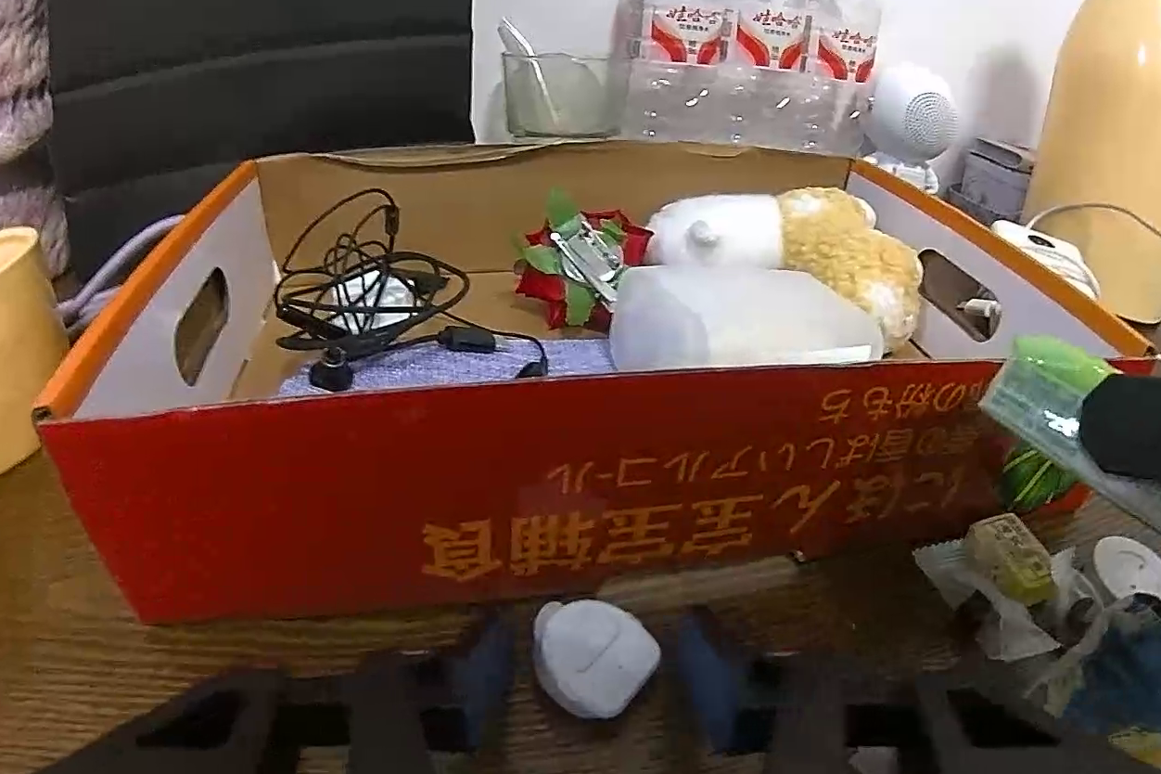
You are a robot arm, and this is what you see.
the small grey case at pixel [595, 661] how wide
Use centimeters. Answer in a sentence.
The small grey case at pixel [595, 661] has a width of 3.0 cm.
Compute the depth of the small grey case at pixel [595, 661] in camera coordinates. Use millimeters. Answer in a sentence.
Measured from the camera, the small grey case at pixel [595, 661] is 152 mm away.
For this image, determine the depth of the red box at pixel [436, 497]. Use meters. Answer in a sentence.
The distance between the lens and the red box at pixel [436, 497] is 0.147 m.
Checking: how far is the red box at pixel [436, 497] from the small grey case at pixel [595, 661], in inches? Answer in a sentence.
The small grey case at pixel [595, 661] lies at a distance from the red box at pixel [436, 497] of about 2.0 in.
